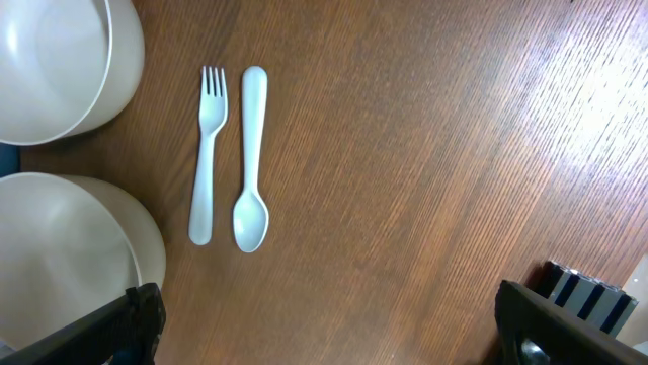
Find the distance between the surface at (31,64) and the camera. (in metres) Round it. 0.30 metres
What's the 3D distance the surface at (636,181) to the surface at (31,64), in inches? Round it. 21 inches
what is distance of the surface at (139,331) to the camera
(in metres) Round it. 0.08 metres
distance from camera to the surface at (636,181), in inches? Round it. 10 inches
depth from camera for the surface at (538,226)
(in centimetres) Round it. 27 centimetres
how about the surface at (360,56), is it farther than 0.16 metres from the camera Yes
